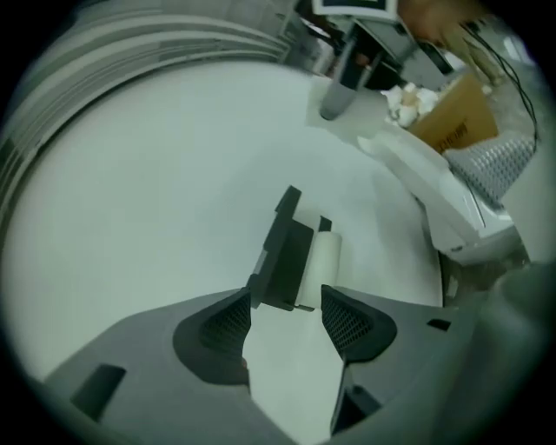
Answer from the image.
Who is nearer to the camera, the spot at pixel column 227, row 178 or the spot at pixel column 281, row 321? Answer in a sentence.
That's the spot at pixel column 281, row 321.

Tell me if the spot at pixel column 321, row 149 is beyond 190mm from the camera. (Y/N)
Y.

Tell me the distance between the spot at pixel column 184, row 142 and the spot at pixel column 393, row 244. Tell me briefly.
Around 717mm, point to point.

